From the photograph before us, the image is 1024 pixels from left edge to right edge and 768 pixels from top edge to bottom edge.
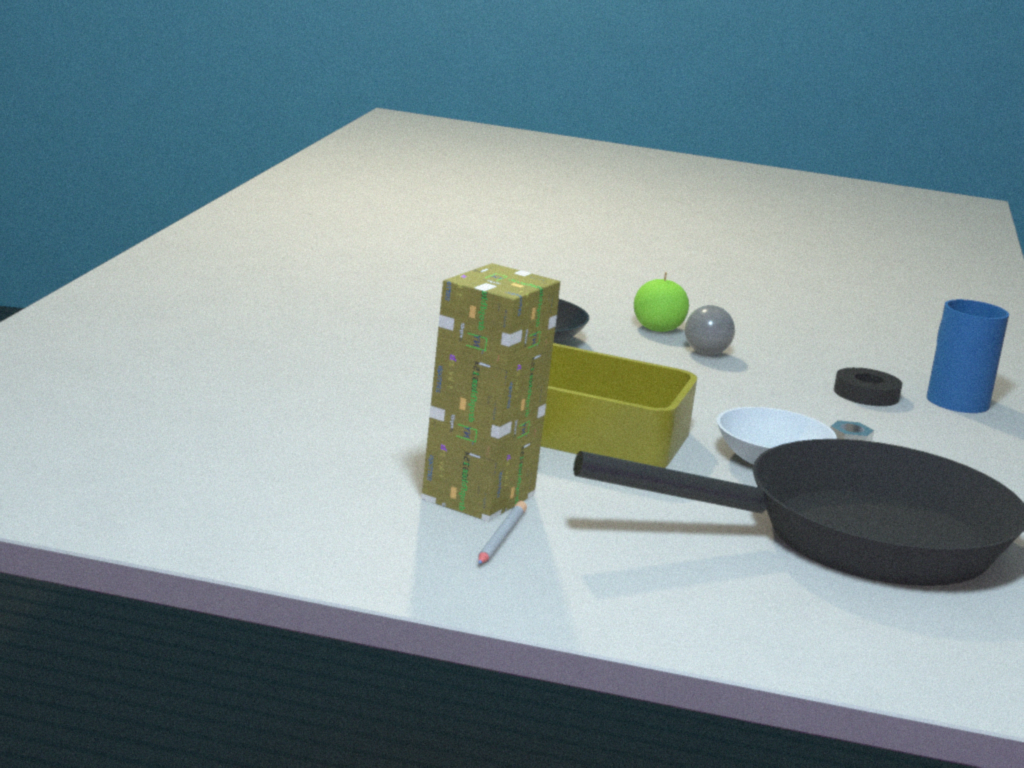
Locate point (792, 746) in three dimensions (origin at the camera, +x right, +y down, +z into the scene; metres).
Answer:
(0.417, 0.539, 2.611)

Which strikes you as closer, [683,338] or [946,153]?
[683,338]

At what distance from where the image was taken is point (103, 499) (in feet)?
4.736

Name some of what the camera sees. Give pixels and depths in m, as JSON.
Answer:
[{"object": "pen", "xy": [502, 532], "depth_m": 1.445}, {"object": "ball", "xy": [710, 330], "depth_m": 1.955}]

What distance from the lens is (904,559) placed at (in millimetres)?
1431

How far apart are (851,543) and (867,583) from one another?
0.134 ft

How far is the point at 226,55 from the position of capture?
3.951m

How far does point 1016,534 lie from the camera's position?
1.467 m

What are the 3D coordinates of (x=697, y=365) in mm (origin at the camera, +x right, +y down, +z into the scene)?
(206, -21, 1949)

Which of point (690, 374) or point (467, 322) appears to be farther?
point (690, 374)

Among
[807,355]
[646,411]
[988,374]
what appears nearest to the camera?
[646,411]

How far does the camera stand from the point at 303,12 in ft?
12.864

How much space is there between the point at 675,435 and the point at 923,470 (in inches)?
9.11

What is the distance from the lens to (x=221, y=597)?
52.36 inches

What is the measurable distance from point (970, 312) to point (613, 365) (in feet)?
1.444

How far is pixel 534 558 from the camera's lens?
142.6cm

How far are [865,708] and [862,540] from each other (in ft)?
0.683

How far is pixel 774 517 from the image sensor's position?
150.5 centimetres
